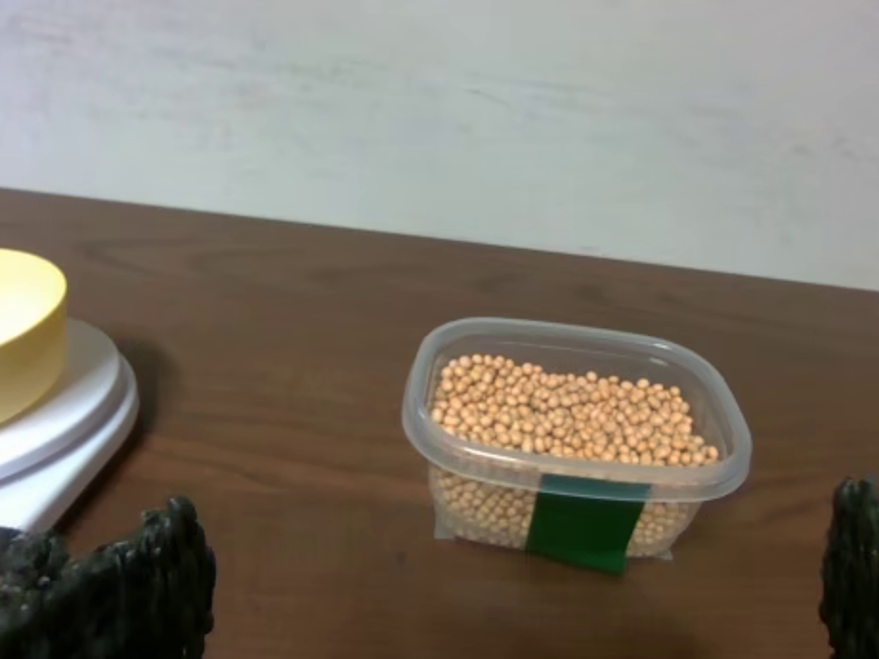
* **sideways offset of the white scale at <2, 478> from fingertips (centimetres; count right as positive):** -21.6
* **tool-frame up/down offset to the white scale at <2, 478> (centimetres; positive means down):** 9.2
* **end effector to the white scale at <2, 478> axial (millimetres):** 142
